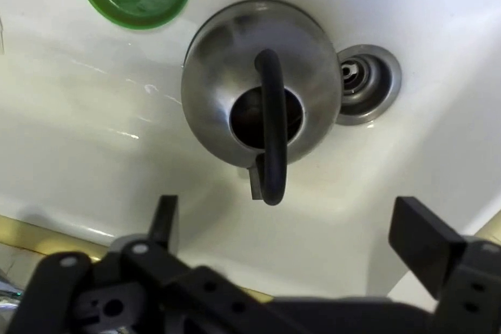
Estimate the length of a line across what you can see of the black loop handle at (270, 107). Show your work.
Physical span ≈ 14.5 cm
Edges: (270, 49), (272, 205)
Span in the image = √((272 - 270)² + (205 - 49)²) = 156 px
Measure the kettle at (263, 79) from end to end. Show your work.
Physical span ≈ 18.8 cm
Edges: (213, 154), (307, 16)
Span in the image = √((307 - 213)² + (154 - 16)²) = 167 px
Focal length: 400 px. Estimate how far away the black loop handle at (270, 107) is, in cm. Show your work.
Depth = focal length × physical span / span in the image = 400 × 14.5 / 156 = 37.2 cm
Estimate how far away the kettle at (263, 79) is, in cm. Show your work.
Depth = focal length × physical span / span in the image = 400 × 18.8 / 167 = 45.0 cm
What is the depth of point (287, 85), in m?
0.385
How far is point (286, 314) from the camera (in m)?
0.091
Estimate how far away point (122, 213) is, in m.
0.482
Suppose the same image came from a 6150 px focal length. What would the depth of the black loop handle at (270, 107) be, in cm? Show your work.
Depth = focal length × physical span / span in the image = 6150 × 14.5 / 156 = 571.6 cm
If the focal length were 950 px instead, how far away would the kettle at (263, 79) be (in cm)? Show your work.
Depth = focal length × physical span / span in the image = 950 × 18.8 / 167 = 106.9 cm
